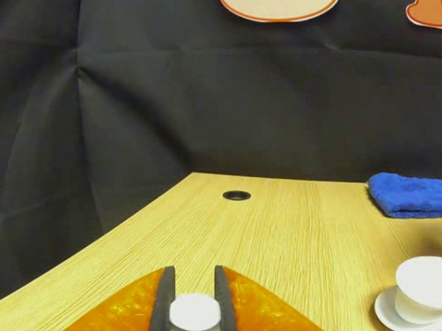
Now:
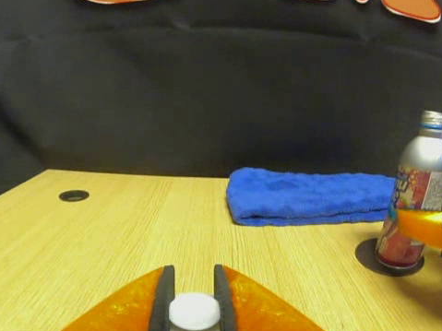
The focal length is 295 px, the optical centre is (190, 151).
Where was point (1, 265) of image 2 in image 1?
[208, 256]
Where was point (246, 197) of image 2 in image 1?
[391, 195]
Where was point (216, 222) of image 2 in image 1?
[371, 216]
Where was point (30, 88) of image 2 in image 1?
[188, 96]
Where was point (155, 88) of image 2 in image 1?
[310, 101]
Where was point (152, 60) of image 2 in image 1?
[308, 76]
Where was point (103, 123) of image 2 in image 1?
[260, 130]
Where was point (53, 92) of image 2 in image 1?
[211, 100]
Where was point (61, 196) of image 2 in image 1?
[224, 196]
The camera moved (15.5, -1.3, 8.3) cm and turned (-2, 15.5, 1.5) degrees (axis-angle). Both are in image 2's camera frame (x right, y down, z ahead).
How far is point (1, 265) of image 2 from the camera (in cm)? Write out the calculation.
Match in image 1: (208, 256)
Lens distortion: too large to triangulate
Estimated depth ~ 27.5 cm
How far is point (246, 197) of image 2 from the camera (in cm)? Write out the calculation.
Match in image 1: (391, 195)
Lens distortion: too large to triangulate
Estimated depth ~ 45.9 cm
